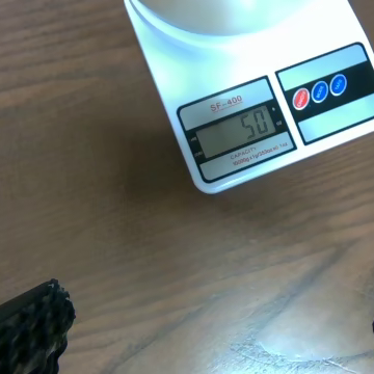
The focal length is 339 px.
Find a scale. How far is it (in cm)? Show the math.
Location: (327, 42)
Endpoints: (162, 100), (358, 23)
Size in the image = √((358 − 162)² + (100 − 23)²) = 211 px
Real size ≈ 15.2 cm
Distance from the camera = focal length × real size / size in the image = 339 × 15.2 / 211 = 24.4 cm
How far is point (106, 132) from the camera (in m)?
0.238
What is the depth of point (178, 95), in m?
0.225
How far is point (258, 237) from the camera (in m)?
0.230
